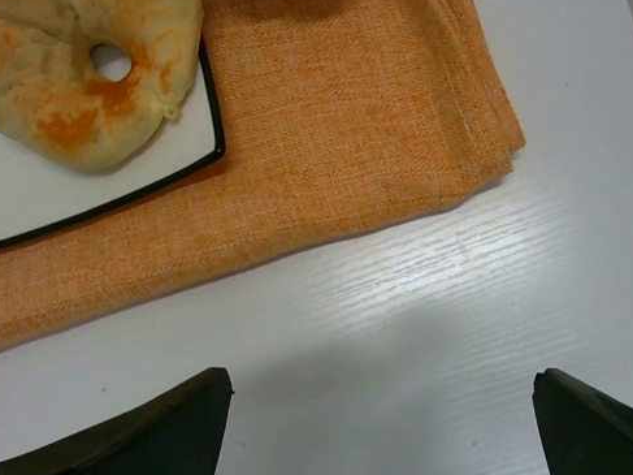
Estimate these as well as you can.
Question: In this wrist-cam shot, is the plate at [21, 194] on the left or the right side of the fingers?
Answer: left

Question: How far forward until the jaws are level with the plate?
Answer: 119 mm

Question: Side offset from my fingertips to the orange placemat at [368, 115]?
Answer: left 6 mm

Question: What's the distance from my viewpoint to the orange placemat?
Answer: 241 mm

